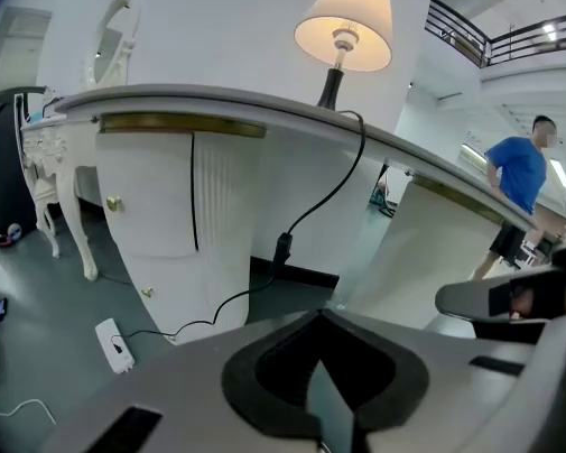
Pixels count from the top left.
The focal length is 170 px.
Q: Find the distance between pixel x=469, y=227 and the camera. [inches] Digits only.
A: 8.8
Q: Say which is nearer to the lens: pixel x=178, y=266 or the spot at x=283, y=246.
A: spot at x=283, y=246
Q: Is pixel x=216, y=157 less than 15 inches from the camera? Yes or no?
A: yes
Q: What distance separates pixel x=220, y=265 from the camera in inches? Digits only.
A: 16.1
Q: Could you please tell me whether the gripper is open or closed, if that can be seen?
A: I can't tell for certain from this view whether the gripper is open or closed.
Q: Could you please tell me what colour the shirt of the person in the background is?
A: The person's shirt is blue.
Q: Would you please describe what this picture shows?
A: The picture shows a tilted, wide-angle indoor view of a white desk with drawers, a lit table lamp whose cord runs down to a white power strip on the floor, an ornate white table to the left, a person standing in the background on the right, and grey and black equipment in the foreground.
